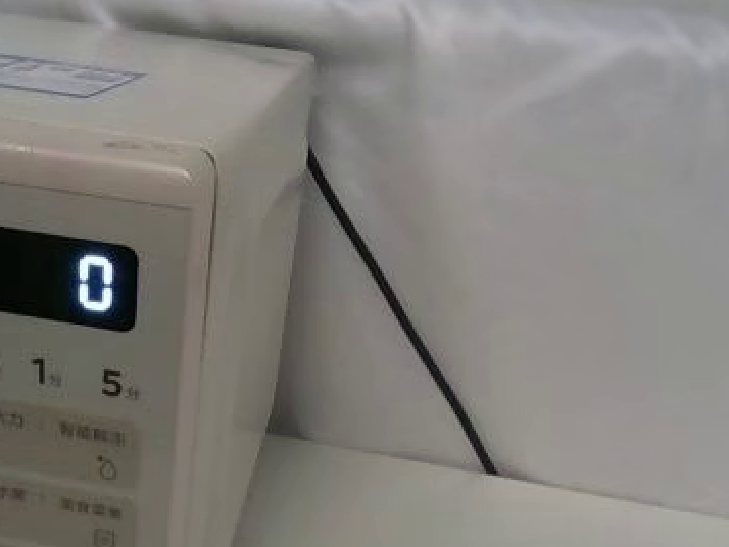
Operator: I'm trying to tell which is farther from the camera, point <523, 23> or point <615, 488>.
Robot: point <615, 488>
Operator: Tell me the distance from the viewpoint to point <513, 98>. Report lengths in cm.
Robot: 46.7
Operator: What's the straight distance from point <523, 23> over to point <572, 525> (cm)?
Robot: 30.5
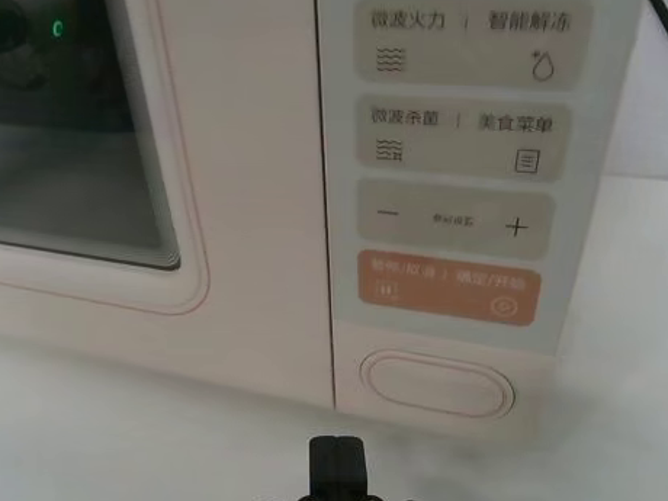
Operator: I'm trying to tell which is farther from the camera, point <209, 426> or the orange key near <449, 288>.
Robot: point <209, 426>
Operator: Tell me the distance from the viewpoint to the button near <439, 387>. Report lengths in cm.
Robot: 21.9
Operator: What's the straight distance from the orange key near <449, 288> over to the button near <439, 387> (cm)?
Robot: 4.7
